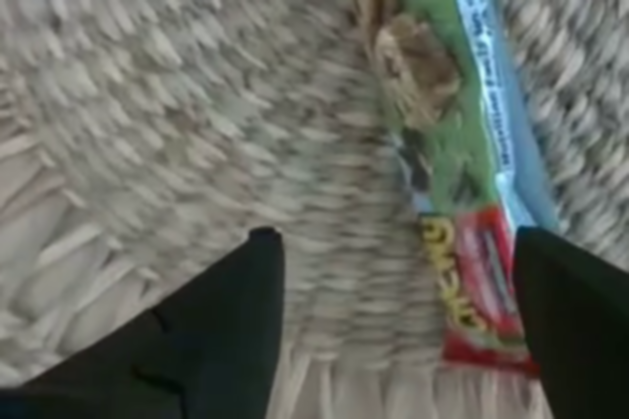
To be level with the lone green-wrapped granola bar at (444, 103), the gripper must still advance 4.6 cm.
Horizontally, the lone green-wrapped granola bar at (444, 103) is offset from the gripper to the right.
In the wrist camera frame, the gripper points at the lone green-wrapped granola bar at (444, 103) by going up.
